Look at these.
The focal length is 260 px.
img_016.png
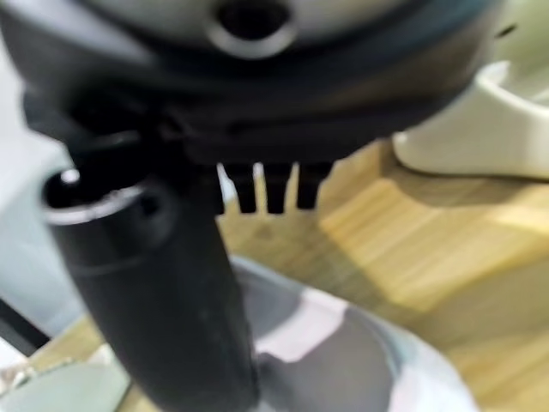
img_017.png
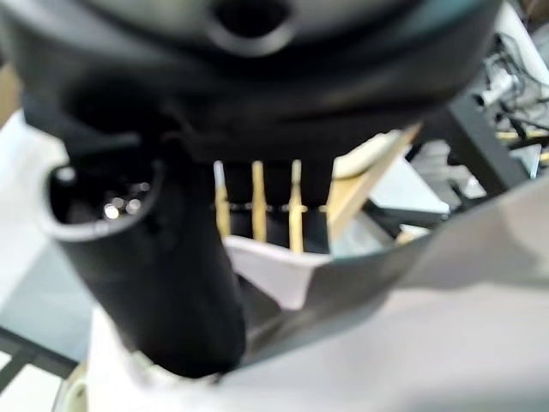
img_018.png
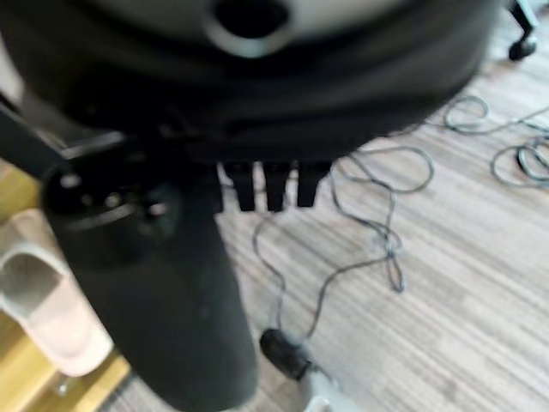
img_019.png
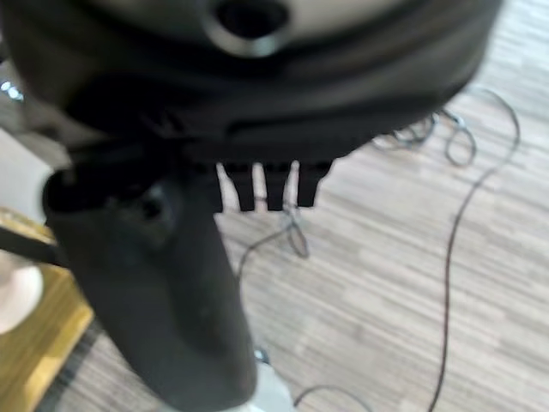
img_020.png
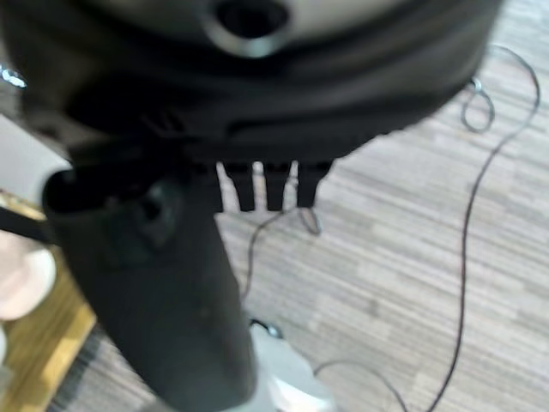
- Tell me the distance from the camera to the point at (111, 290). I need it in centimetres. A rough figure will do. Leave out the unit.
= 7
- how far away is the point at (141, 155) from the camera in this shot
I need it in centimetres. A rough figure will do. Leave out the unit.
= 7
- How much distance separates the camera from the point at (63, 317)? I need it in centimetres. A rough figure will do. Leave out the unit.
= 46
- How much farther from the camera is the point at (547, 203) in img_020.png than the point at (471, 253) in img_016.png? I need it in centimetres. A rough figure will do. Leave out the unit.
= 41
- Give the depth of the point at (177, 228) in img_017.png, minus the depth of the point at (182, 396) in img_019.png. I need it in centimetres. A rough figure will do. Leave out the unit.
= -4
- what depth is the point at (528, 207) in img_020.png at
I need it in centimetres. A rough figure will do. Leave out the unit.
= 55
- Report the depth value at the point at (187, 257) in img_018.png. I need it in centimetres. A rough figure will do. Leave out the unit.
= 8
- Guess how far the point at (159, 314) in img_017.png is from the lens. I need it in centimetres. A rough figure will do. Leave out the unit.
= 7
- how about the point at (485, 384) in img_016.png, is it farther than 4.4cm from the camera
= yes
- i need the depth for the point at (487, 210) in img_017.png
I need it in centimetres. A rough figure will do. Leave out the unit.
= 7
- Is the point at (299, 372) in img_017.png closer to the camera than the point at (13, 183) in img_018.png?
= yes
